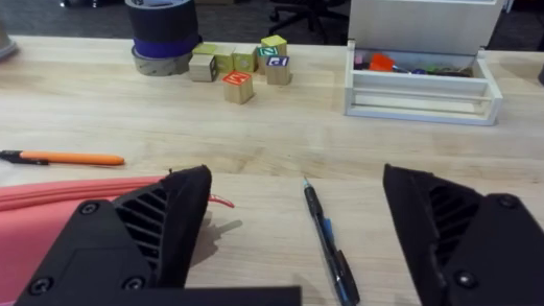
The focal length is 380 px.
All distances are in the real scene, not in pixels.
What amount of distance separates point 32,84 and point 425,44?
554mm

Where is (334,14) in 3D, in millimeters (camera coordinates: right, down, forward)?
(431, -955, 2579)

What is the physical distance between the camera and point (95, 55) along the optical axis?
2.067ft

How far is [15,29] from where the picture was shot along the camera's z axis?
2.911 m

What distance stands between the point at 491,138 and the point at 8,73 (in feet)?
2.221

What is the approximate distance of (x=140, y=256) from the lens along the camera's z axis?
12.1 cm

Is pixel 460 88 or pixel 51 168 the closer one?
pixel 51 168

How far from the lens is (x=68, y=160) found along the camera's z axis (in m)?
0.431

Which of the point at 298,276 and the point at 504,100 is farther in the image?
the point at 504,100

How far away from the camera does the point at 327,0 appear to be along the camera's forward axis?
290.7 centimetres

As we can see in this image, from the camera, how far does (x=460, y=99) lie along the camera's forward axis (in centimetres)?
47.2

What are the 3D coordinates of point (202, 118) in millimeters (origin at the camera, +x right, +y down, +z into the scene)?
(-88, -44, 488)

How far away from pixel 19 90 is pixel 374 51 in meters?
0.500

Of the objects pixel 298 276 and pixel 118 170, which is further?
pixel 118 170

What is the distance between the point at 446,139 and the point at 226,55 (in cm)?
32.0

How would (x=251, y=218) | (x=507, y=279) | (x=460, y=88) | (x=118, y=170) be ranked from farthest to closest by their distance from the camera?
(x=460, y=88), (x=118, y=170), (x=251, y=218), (x=507, y=279)

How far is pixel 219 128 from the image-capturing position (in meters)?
0.470

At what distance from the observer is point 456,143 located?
0.429 meters

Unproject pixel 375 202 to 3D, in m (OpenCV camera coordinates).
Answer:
(0.102, 0.048, 0.371)

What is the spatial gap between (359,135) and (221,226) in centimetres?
19.6

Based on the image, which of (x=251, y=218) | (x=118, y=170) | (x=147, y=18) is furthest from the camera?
(x=147, y=18)

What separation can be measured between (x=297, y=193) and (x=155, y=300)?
29.0 centimetres

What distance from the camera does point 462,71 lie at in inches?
20.07
